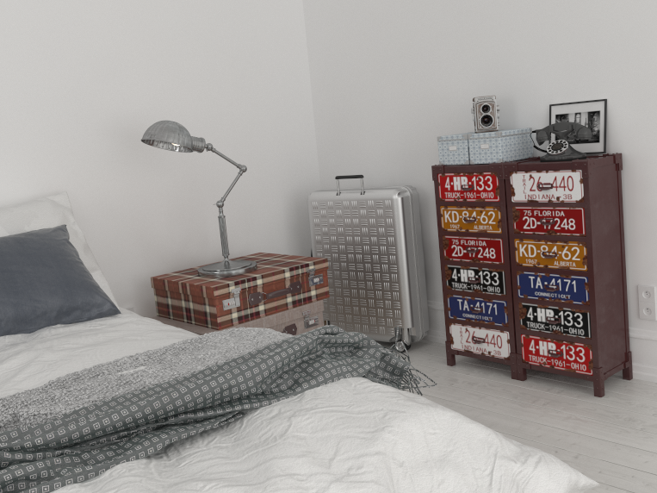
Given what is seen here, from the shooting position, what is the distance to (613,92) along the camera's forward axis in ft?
10.2

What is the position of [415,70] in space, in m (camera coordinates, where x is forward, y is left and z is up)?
(3.80, -0.43, 0.88)

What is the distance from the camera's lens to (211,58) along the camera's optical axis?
3894 mm

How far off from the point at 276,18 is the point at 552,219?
1978 mm

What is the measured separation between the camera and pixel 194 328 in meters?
3.22

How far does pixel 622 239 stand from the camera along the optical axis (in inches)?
124

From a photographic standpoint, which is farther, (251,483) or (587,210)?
(587,210)

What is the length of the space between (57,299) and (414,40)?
214 cm

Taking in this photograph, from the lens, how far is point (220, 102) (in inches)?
155

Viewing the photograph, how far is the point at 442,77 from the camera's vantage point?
3.69 metres

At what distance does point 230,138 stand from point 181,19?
25.6 inches

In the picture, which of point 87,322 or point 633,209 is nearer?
point 87,322

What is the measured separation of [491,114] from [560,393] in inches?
47.2

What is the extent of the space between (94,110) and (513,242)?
197cm

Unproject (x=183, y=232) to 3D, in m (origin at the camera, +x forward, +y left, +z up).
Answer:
(3.84, 0.73, 0.07)

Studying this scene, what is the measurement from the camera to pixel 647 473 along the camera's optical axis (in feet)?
7.96

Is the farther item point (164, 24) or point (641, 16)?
point (164, 24)

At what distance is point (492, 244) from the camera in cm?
331

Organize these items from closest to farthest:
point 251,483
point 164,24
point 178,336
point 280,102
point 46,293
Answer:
point 251,483 < point 178,336 < point 46,293 < point 164,24 < point 280,102

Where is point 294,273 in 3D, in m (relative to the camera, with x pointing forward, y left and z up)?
(3.42, 0.15, -0.12)

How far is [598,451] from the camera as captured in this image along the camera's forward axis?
8.55 feet

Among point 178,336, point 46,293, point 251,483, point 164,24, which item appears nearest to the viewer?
point 251,483

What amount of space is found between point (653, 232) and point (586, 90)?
632 mm
